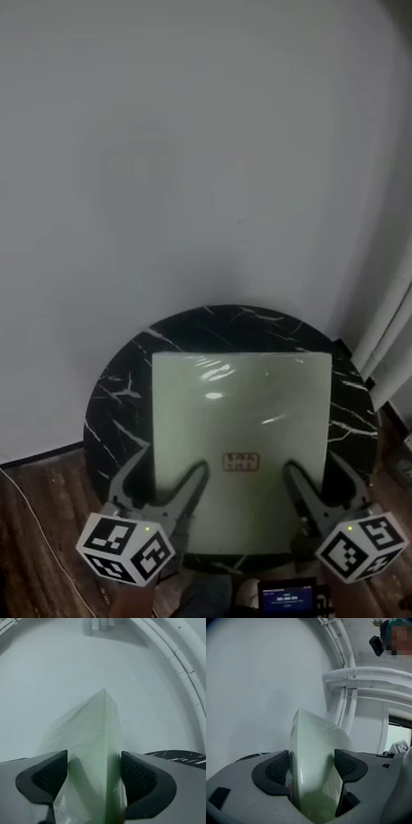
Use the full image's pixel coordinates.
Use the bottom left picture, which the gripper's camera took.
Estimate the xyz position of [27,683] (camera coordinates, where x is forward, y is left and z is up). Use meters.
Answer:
(0.665, 0.732, 0.349)

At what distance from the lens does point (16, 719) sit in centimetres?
65.6

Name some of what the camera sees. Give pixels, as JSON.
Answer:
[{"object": "slab", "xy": [90, 731]}]

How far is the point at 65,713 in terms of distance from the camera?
68.6cm

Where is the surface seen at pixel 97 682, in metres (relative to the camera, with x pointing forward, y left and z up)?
(0.703, 0.046, 0.317)

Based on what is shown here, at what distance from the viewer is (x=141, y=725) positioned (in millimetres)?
718

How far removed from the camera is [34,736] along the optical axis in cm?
66.8

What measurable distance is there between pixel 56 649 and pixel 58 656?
114 mm

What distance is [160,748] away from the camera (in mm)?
726

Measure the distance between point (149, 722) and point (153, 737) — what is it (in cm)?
13.0

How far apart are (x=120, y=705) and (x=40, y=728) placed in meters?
0.69

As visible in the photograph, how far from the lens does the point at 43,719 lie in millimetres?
674

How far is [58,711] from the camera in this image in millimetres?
683

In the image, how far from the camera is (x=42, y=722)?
0.67 m

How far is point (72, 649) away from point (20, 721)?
2.849 feet
